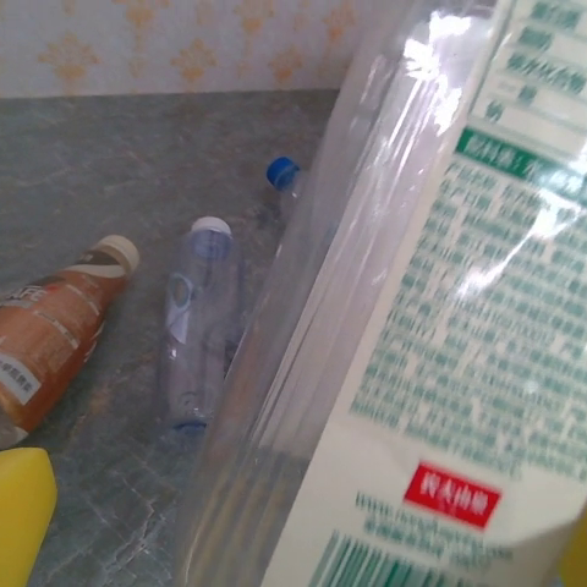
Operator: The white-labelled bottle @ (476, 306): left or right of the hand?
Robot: right
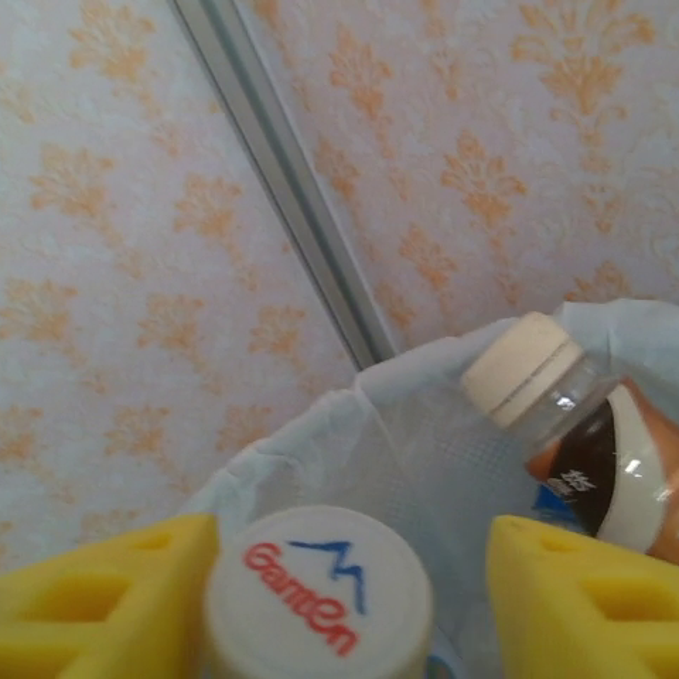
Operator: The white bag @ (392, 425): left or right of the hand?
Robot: right
